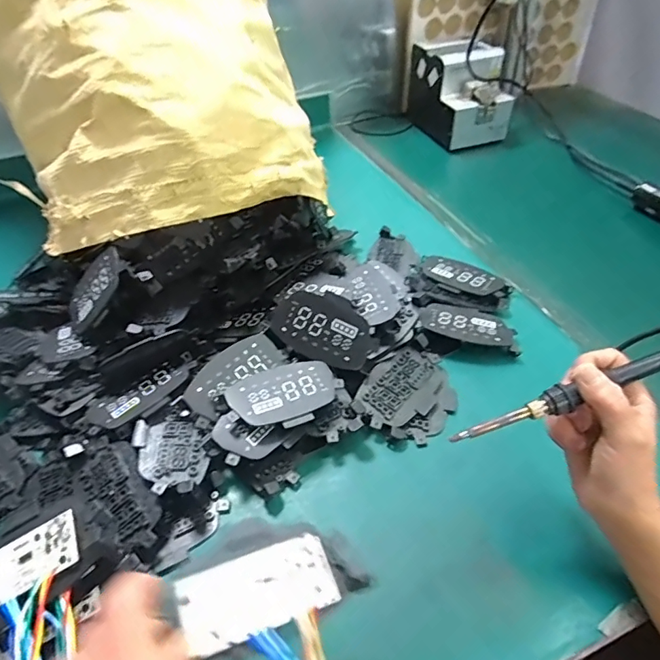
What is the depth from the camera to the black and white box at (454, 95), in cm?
92.1
